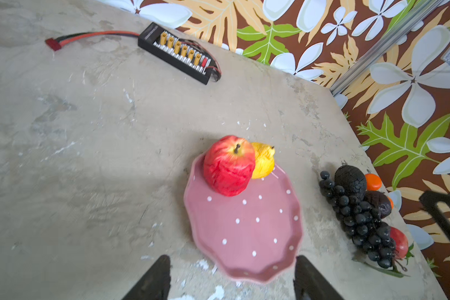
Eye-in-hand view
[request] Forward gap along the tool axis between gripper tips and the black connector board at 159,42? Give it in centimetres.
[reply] 34.7cm or so.
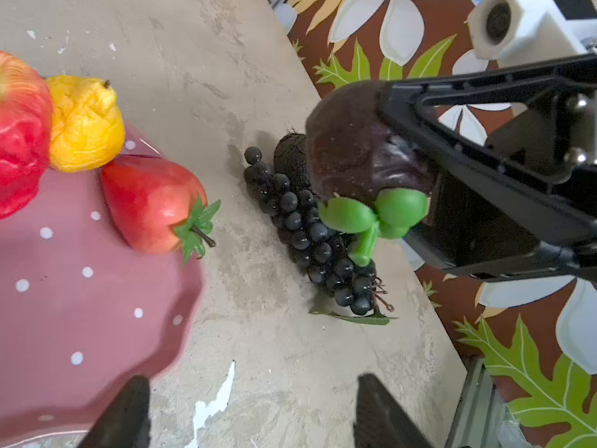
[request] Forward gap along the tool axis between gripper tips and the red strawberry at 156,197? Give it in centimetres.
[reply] 13.7cm or so.
